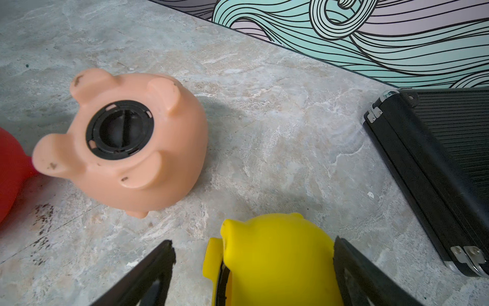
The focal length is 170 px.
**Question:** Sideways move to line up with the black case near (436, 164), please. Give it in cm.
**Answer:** right 20.9 centimetres

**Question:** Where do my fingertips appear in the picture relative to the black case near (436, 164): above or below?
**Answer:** below

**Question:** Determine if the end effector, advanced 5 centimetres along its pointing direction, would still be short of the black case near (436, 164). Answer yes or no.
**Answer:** yes

